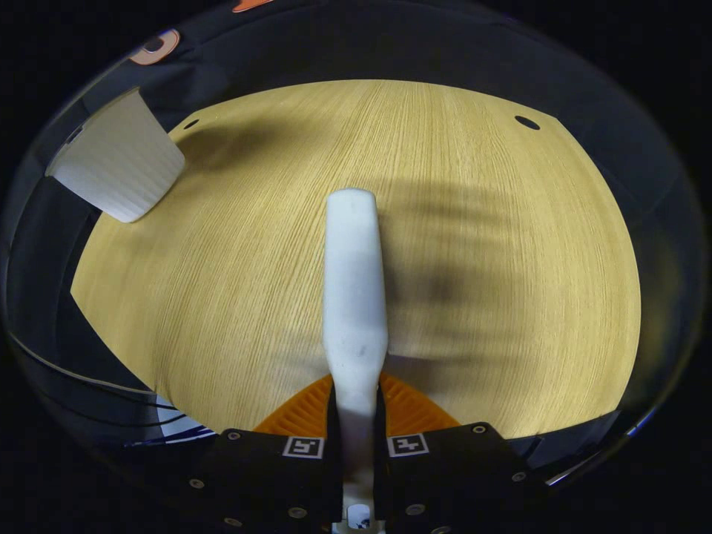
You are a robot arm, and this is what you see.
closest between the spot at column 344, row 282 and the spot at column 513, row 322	The spot at column 344, row 282
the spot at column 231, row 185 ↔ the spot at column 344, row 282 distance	20.2 centimetres
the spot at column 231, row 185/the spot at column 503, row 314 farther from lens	The spot at column 231, row 185
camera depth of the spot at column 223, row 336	15.9 centimetres
